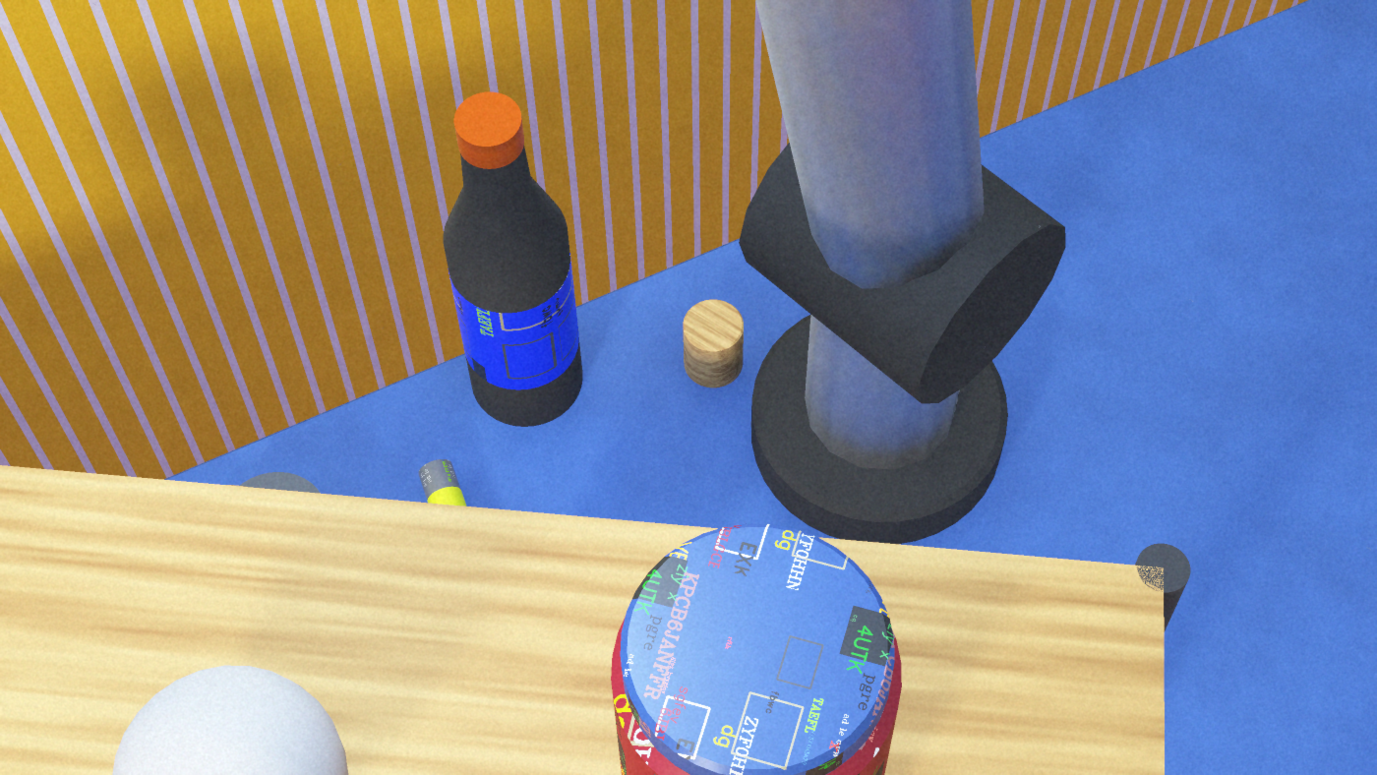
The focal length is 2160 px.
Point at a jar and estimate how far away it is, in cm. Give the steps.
Pixel: (755, 661)
Edge pixels: (614, 649), (898, 649)
Span in the image = 898 − 614 = 284 px
Physical span ≈ 8.1 cm
Depth = focal length × physical span ÷ span in the image = 2160 × 8.1 ÷ 284 = 61.6 cm
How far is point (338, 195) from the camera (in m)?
1.600
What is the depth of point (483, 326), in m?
1.061
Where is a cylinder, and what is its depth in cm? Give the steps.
Pixel: (713, 343)
Edge pixels: (713, 300), (713, 387)
Span in the image = 387 − 300 = 87 px
Physical span ≈ 4.7 cm
Depth = focal length × physical span ÷ span in the image = 2160 × 4.7 ÷ 87 = 116.7 cm
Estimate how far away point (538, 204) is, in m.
1.010
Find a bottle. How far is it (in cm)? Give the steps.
Pixel: (510, 272)
Edge pixels: (448, 270), (569, 247)
Span in the image = √((569 − 448)² + (270 − 247)²) = 123 px
Physical span ≈ 5.9 cm
Depth = focal length × physical span ÷ span in the image = 2160 × 5.9 ÷ 123 = 103.6 cm
